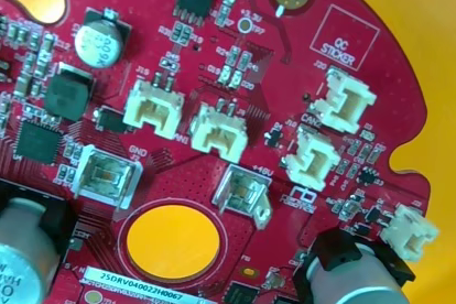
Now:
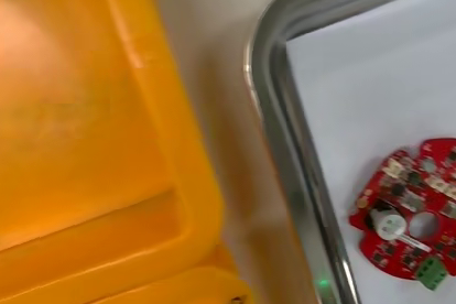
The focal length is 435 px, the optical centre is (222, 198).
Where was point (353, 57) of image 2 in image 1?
out of view
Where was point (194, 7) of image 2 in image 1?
out of view
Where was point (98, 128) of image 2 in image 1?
out of view
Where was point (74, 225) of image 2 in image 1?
out of view
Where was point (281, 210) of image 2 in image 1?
out of view
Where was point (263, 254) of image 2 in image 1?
out of view
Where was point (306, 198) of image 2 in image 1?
out of view
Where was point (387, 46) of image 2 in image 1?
out of view
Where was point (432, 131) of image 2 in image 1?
out of view
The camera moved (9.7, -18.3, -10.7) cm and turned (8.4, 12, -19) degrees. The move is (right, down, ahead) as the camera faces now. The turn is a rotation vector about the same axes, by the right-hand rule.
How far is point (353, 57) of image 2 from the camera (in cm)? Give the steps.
In image 1: out of view, so can't triangulate
Depth by eye: about 23.3 cm
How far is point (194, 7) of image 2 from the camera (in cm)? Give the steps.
In image 1: out of view, so can't triangulate
Depth by eye: about 22.2 cm
